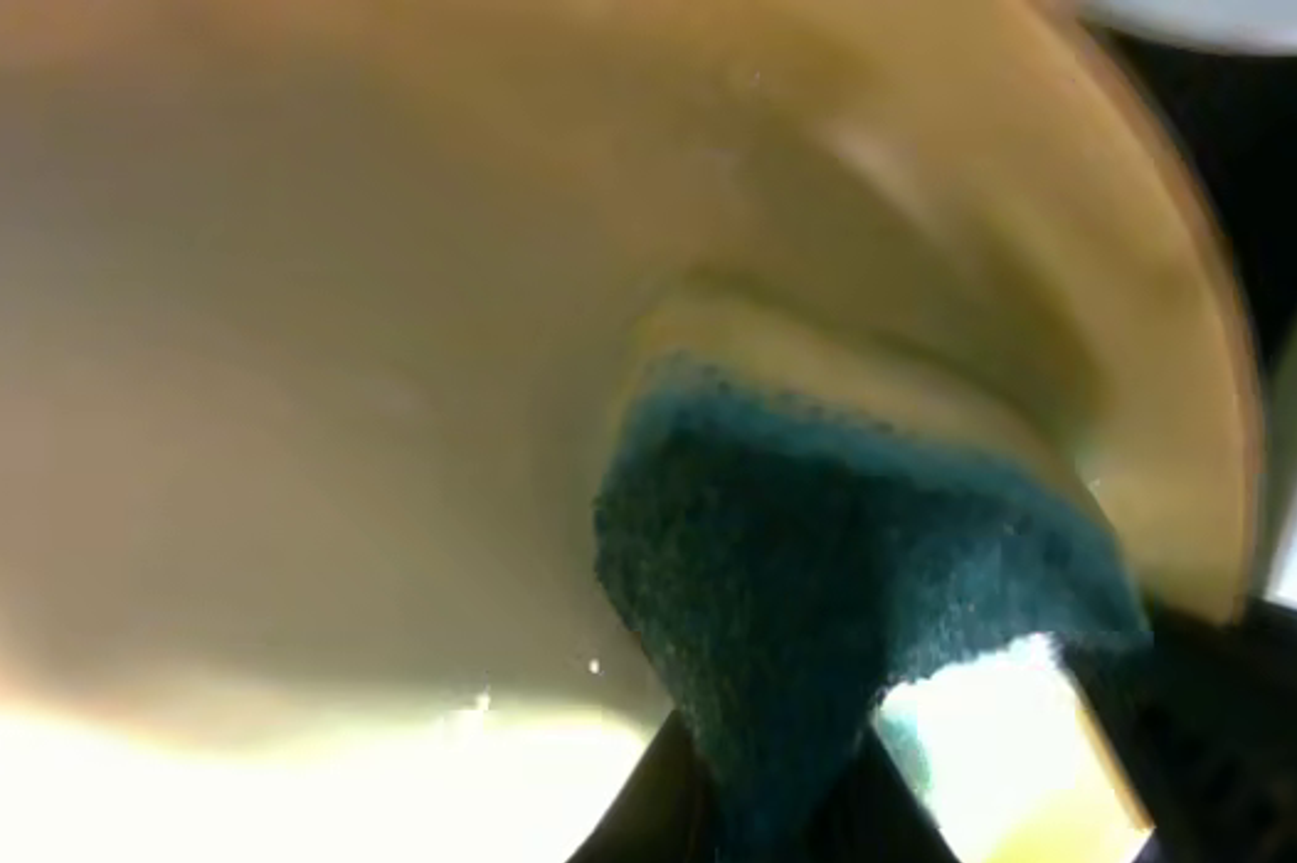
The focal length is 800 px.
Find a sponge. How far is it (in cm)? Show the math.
Location: (839, 543)
Edge pixels: (660, 314), (904, 679)
Size in pixels = √((904 - 660)² + (679 - 314)²) = 439 px
Actual size ≈ 4.2 cm
Distance from the camera = focal length × actual size / size in pixels = 800 × 4.2 / 439 = 7.7 cm
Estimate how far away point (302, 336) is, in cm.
6.6
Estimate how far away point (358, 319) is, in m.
0.067
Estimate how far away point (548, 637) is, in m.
0.088
